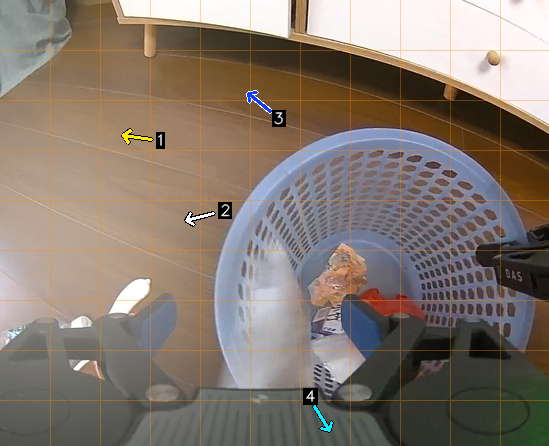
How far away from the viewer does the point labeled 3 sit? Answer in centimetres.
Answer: 58.4 cm
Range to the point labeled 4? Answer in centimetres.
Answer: 5.1 cm
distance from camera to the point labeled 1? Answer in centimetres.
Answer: 54.1 cm
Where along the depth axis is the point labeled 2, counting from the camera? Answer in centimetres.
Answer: 46.4 cm
